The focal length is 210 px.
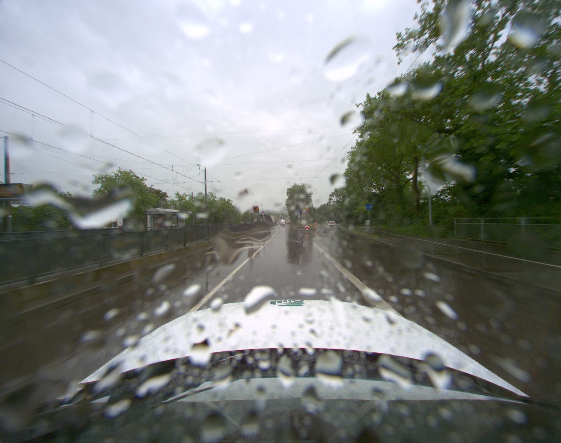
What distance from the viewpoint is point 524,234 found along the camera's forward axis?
9281 millimetres

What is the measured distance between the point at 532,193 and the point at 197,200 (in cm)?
7687

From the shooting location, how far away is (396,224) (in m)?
24.7

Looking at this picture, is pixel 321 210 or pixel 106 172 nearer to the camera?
pixel 321 210

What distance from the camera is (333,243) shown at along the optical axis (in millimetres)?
28846

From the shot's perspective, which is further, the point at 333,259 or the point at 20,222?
the point at 20,222

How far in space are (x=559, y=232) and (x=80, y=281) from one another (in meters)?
16.1

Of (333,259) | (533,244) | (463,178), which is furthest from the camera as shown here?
(463,178)

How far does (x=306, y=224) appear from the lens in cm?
2942

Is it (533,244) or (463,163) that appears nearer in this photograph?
(533,244)

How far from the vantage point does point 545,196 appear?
971 centimetres

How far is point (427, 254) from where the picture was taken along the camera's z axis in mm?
8414

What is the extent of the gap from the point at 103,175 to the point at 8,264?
1714 inches

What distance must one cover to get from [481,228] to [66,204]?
148 ft

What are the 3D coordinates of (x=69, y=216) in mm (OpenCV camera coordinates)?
(-30880, -517, 30213)

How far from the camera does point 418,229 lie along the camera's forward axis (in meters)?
17.7

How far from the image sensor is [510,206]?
34.7ft

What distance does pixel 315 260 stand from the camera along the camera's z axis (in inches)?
1138

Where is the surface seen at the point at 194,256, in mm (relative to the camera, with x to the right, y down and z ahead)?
(-3913, 1559, 9177)

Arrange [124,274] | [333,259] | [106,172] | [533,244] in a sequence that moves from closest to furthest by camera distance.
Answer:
[124,274], [333,259], [533,244], [106,172]

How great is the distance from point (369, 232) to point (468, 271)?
55.9 ft

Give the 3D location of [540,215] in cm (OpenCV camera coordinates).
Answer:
(1165, -19, 954)

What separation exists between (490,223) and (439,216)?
22.4ft
